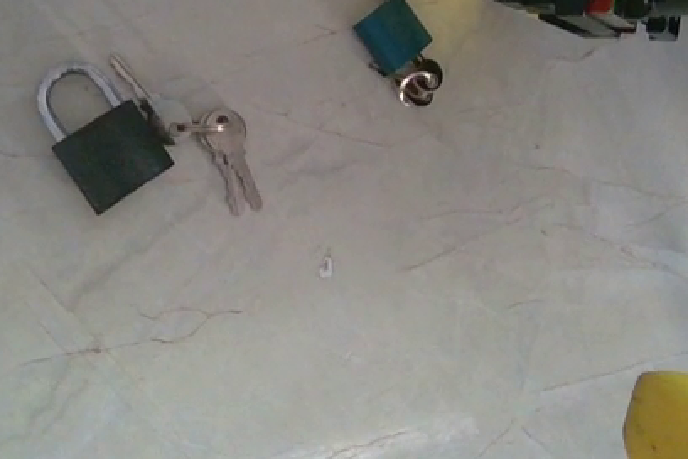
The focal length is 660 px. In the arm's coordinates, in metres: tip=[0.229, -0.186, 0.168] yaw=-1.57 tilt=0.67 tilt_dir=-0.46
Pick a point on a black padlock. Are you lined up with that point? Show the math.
Black padlock: pixel (103, 147)
Spot straight below the gripper: (148, 318)
Gap right in the picture ≈ -0.018 m
Gap up in the picture ≈ 0.058 m
Picture right, in the arm's axes = (cos(yaw), sin(yaw)) = (cos(-1.57), sin(-1.57)) = (0.001, -1.000)
Picture up, in the arm's axes = (-sin(yaw), cos(yaw)) = (1.000, 0.001)
Move = gap right × picture right + gap up × picture up = -0.018 × (0.001, -1.000) + 0.058 × (1.000, 0.001) = (0.058, 0.018) m
New position = tip + move = (0.229, -0.186) + (0.058, 0.018) = (0.287, -0.168) m
Distance to move = √(0.058² + 0.018²) = 0.061 m
Lined up (within 0.02 m)? 0.061 ≥ 0.02, so no
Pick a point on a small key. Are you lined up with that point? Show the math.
Small key: pixel (419, 80)
Spot straight below the gripper: (148, 318)
Gap right in the picture ≈ 0.107 m
Gap up in the picture ≈ 0.092 m
Picture right, in the arm's axes = (cos(yaw), sin(yaw)) = (cos(-1.57), sin(-1.57)) = (0.001, -1.000)
Picture up, in the arm's axes = (-sin(yaw), cos(yaw)) = (1.000, 0.001)
Move = gap right × picture right + gap up × picture up = 0.107 × (0.001, -1.000) + 0.092 × (1.000, 0.001) = (0.092, -0.107) m
New position = tip + move = (0.229, -0.186) + (0.092, -0.107) = (0.321, -0.293) m
Distance to move = √(0.092² + (-0.107)²) = 0.141 m
Lined up (within 0.02 m)? 0.141 ≥ 0.02, so no
